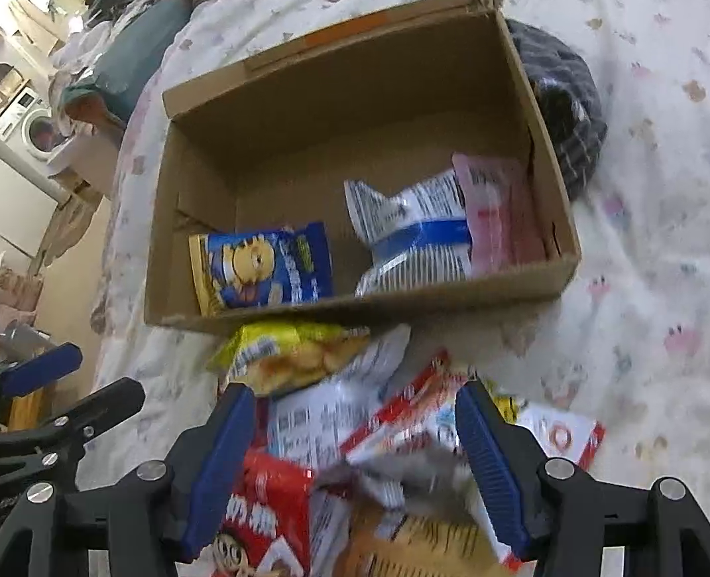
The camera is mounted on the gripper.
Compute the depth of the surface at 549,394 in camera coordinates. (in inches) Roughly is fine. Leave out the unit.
9

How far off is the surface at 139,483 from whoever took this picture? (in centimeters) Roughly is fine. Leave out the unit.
7

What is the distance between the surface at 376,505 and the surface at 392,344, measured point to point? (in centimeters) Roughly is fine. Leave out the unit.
10

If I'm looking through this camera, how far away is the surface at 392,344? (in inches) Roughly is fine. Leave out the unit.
10

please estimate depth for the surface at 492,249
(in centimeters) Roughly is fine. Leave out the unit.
26

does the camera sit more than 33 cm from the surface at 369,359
no

